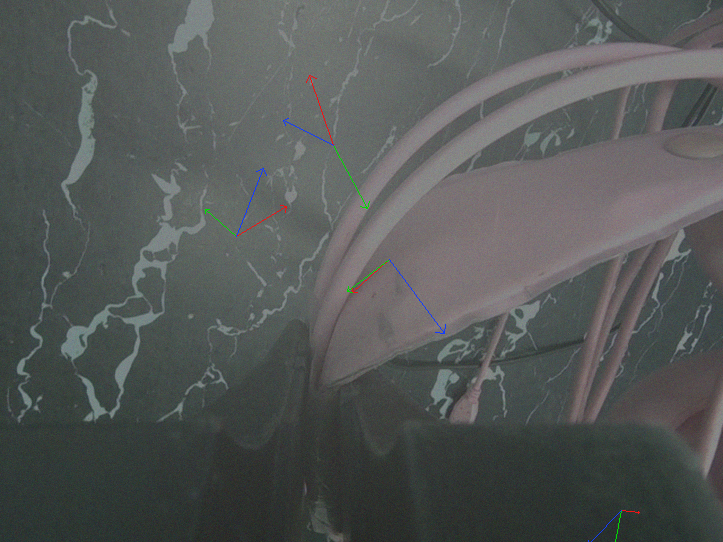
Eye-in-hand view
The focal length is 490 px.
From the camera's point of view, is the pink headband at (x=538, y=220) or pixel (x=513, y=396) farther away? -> Pixel (x=513, y=396).
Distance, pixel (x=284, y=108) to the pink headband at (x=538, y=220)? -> 14.7 cm.
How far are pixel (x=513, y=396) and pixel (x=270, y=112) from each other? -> 25.7 cm.
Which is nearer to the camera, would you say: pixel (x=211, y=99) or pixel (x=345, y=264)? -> Pixel (x=345, y=264).
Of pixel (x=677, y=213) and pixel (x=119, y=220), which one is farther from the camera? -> Pixel (x=119, y=220).
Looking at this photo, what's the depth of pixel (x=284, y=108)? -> 21.8 cm.
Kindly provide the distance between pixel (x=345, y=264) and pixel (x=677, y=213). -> 6.9 cm.
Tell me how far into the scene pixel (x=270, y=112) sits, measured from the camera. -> 21.7 cm.
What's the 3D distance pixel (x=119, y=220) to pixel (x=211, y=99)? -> 6.9 cm.
